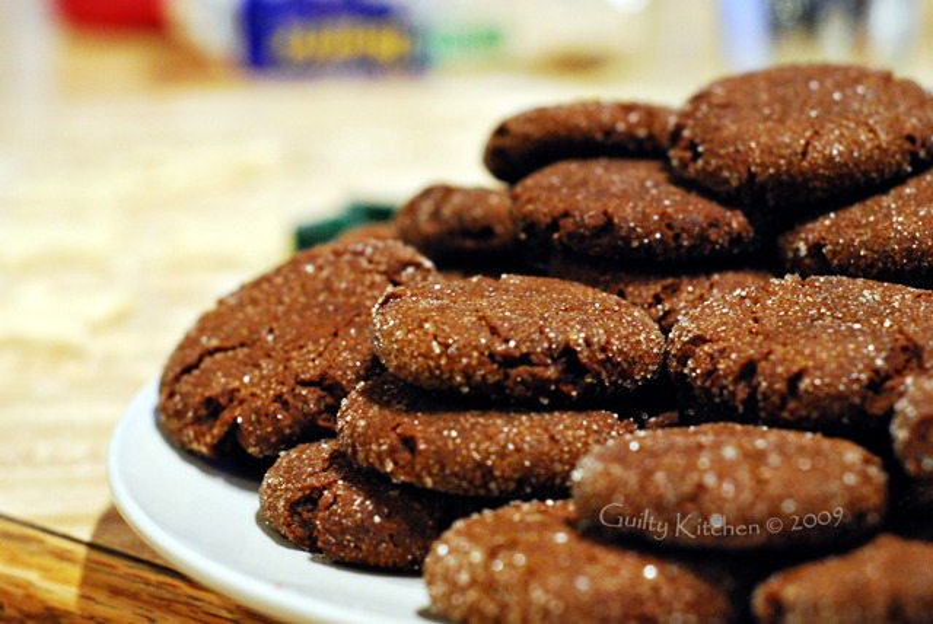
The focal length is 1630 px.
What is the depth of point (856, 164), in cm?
37.5
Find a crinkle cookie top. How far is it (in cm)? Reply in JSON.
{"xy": [515, 337], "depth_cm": 33.4}
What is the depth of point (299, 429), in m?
0.37
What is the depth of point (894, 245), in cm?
36.2
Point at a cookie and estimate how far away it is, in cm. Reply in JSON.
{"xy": [731, 487], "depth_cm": 29.3}
